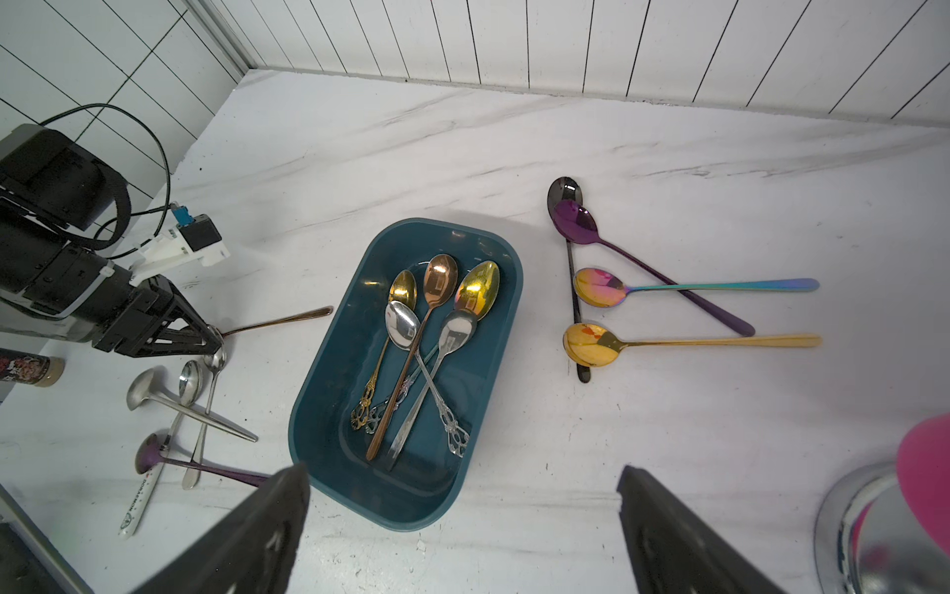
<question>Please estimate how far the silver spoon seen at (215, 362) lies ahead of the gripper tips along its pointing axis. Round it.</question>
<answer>27 cm</answer>
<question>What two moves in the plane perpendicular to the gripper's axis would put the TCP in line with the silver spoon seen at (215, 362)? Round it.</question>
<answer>left 30 cm; down 16 cm</answer>
